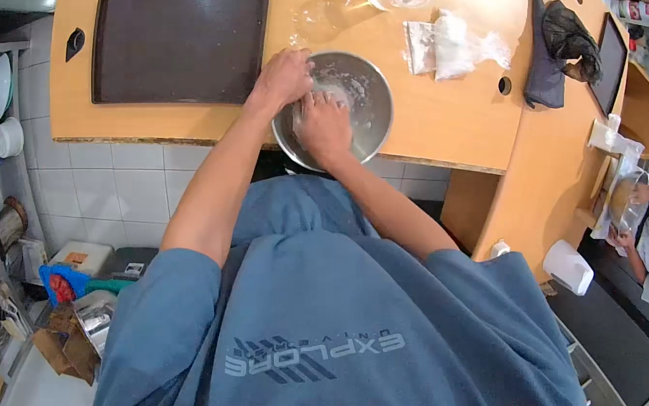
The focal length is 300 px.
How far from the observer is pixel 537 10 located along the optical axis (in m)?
0.50

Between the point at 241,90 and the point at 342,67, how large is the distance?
0.642ft

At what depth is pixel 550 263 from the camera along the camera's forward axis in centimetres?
88.1

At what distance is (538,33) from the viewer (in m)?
0.52

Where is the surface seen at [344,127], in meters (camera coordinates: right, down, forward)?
(0.036, -0.133, 0.515)

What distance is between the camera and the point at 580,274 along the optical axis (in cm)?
76.9

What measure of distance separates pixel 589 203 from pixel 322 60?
1193 mm

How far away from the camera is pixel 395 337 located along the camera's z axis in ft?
0.76

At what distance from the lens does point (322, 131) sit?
49.5 cm

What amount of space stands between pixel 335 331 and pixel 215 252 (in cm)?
15.0

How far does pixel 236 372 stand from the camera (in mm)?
199

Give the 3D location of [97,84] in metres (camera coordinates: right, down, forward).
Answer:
(-0.469, -0.241, 0.445)

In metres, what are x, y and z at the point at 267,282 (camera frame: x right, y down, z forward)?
(-0.059, 0.083, 0.299)

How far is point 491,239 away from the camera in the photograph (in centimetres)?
81.4

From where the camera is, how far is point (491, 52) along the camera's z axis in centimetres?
48.6
